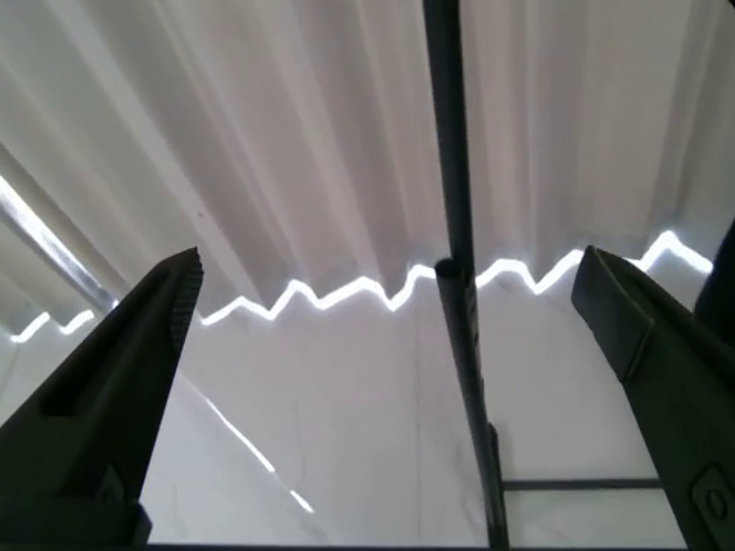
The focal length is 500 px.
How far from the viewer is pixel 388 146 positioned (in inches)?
42.88

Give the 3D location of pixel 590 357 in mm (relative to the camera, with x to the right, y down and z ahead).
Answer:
(510, 188, 1156)

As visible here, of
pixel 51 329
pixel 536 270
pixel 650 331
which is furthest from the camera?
pixel 51 329

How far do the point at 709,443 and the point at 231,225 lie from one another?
1.219m

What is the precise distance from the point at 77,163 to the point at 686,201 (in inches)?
56.96

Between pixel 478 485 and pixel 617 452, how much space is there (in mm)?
291

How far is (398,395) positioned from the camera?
3.914 feet

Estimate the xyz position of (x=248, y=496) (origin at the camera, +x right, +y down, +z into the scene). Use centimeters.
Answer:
(-27.1, 50.5, 111.7)

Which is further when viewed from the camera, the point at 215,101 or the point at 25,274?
the point at 25,274

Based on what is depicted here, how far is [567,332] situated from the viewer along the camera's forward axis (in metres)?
1.207

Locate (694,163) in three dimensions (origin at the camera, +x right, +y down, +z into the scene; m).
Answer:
(0.738, -0.255, 1.146)

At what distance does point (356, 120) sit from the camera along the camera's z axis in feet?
3.382

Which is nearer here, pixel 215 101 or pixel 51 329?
pixel 215 101

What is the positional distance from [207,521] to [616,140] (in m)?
1.210

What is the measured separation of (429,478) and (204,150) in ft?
2.856

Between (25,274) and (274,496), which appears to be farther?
(25,274)

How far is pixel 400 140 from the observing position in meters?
1.073

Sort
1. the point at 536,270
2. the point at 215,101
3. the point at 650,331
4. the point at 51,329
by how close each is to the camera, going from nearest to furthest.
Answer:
1. the point at 650,331
2. the point at 215,101
3. the point at 536,270
4. the point at 51,329

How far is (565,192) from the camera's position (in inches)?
45.10

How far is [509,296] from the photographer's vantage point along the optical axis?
4.261 ft

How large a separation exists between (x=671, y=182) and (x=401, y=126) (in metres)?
0.647

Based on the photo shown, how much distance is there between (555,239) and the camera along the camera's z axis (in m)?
1.238

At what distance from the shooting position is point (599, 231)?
1.235 meters
